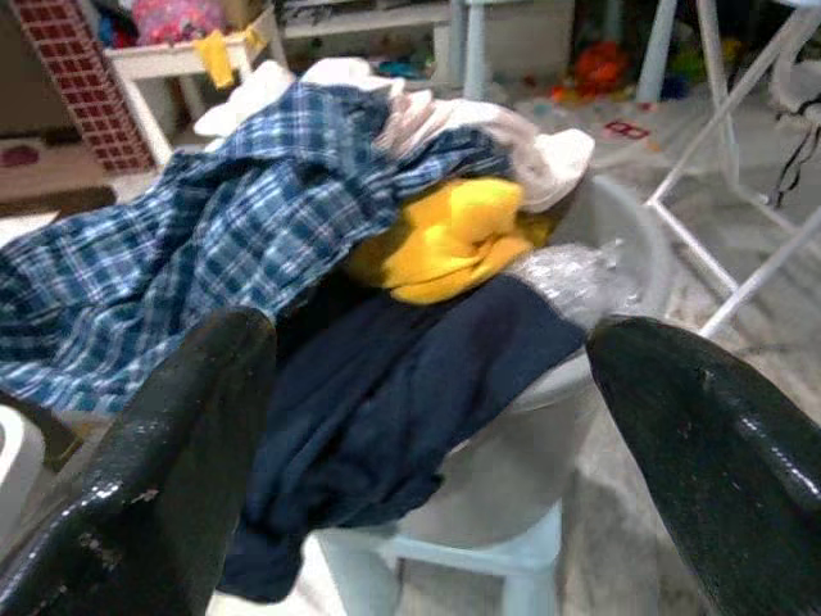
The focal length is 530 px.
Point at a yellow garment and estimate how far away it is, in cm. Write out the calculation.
Position in the image: (450, 232)
Opposite edges: (371, 286), (521, 198)
Span in pixels = √((521 - 371)² + (286 - 198)²) = 174 px
Actual span ≈ 11.9 cm
Distance from the camera = focal length × actual span / span in pixels = 530 × 11.9 / 174 = 36.2 cm
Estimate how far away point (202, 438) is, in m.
0.068
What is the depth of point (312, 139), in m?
0.294
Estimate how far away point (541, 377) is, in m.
0.329
